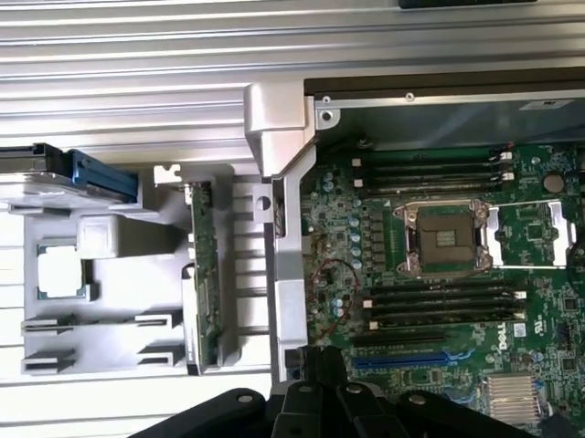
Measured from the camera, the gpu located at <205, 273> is 31.1 centimetres away.
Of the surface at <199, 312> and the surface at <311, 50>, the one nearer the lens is the surface at <199, 312>.
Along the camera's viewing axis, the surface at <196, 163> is 38.1 centimetres out.
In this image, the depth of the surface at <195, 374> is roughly 29.7 centimetres.
